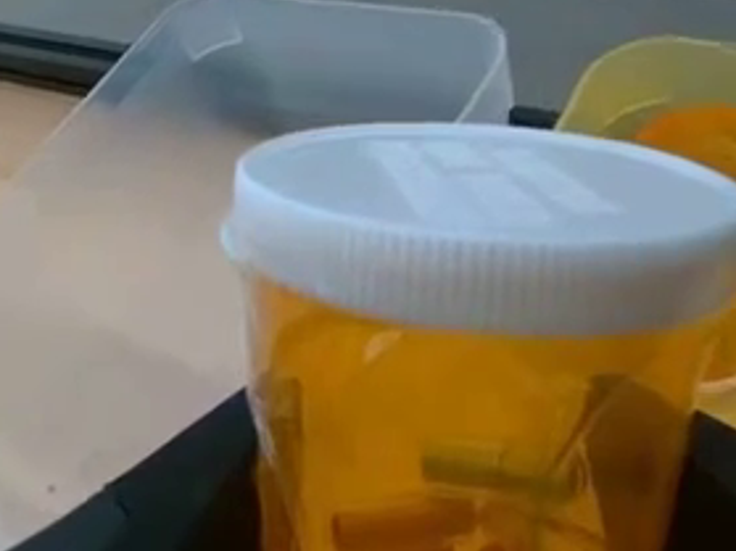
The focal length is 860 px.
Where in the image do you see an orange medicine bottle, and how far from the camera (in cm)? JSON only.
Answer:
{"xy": [468, 431], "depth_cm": 6.9}

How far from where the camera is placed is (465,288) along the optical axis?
2.49 inches

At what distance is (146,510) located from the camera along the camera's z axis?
7.1cm

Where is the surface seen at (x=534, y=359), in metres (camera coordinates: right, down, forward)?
(0.013, 0.007, 0.066)

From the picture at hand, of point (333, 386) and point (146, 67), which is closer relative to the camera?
point (333, 386)

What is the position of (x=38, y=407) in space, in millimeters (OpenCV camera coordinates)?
(-110, 44, 287)

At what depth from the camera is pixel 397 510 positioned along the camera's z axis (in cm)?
7.2

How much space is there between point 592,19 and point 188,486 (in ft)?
4.809

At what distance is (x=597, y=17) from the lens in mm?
1416

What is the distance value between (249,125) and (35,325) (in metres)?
0.107

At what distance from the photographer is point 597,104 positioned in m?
0.217

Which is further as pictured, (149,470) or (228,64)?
(228,64)

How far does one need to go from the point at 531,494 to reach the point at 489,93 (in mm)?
170

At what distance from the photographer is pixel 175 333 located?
0.289m

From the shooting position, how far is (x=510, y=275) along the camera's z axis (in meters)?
0.063

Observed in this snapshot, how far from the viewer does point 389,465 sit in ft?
0.233

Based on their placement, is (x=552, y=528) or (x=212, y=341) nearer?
(x=552, y=528)

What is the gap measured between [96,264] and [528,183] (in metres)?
0.267
